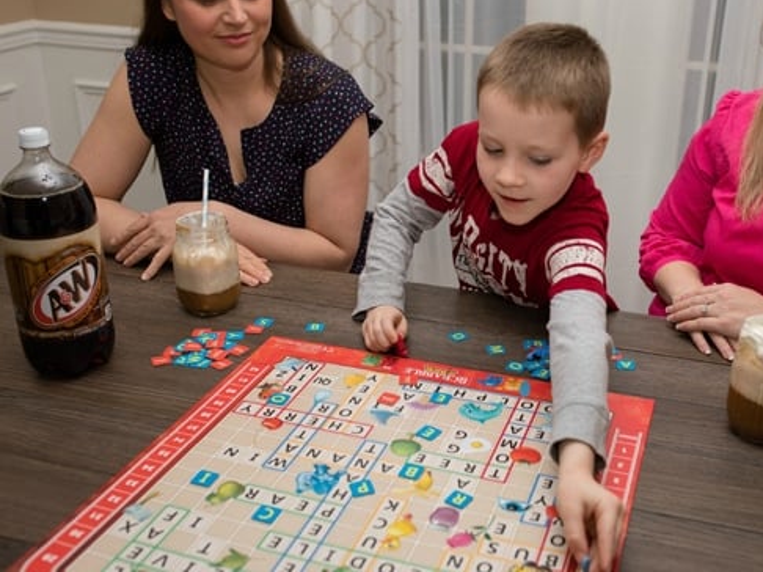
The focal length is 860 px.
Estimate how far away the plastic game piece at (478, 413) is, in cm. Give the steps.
Endpoints: (458, 409), (501, 412)
Physical size: about 5.1 cm
Size in pixels = sqrt((501 - 458)^2 + (412 - 409)^2) = 43 px
Depth = focal length * physical size / size in pixels = 860 * 5.1 / 43 = 102.0 cm
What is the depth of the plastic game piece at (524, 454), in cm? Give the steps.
Endpoints: (511, 453), (541, 457)
Physical size: about 3.4 cm
Size in pixels = sqrt((541 - 511)^2 + (457 - 453)^2) = 30 px
Depth = focal length * physical size / size in pixels = 860 * 3.4 / 30 = 97.5 cm
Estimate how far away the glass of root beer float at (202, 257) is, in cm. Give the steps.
Endpoints: (198, 211), (211, 316)
Physical size: about 15.4 cm
Size in pixels = sqrt((211 - 198)^2 + (316 - 211)^2) = 106 px
Depth = focal length * physical size / size in pixels = 860 * 15.4 / 106 = 124.9 cm
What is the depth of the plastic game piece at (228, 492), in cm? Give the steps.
Endpoints: (206, 498), (244, 486)
Physical size: about 4.2 cm
Size in pixels = sqrt((244 - 206)^2 + (498 - 486)^2) = 40 px
Depth = focal length * physical size / size in pixels = 860 * 4.2 / 40 = 90.3 cm
